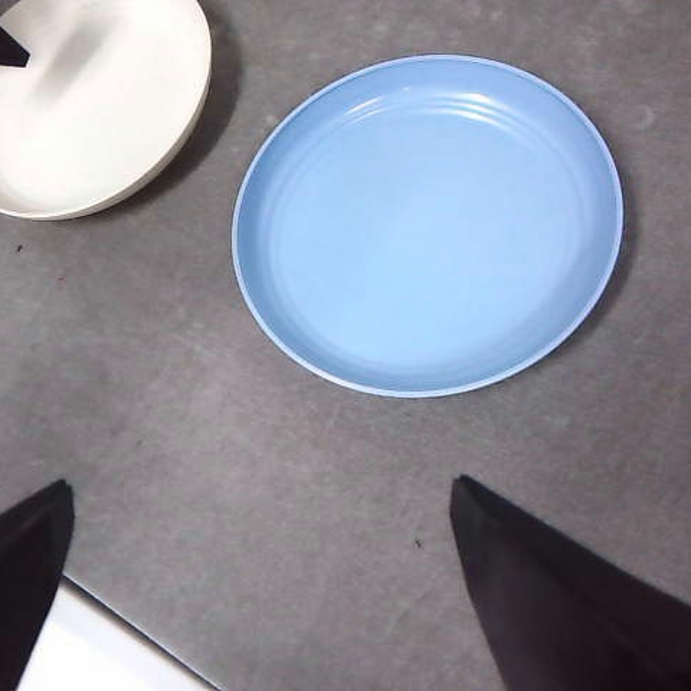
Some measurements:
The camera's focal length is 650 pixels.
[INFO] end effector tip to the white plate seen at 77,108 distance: 40.7 cm
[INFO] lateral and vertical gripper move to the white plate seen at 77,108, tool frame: Left 12.9 cm, up 6.0 cm
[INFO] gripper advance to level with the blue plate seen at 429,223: 26.0 cm
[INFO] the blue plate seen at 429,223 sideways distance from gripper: Right 9.4 cm
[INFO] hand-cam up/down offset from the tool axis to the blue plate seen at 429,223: Up 0.3 cm
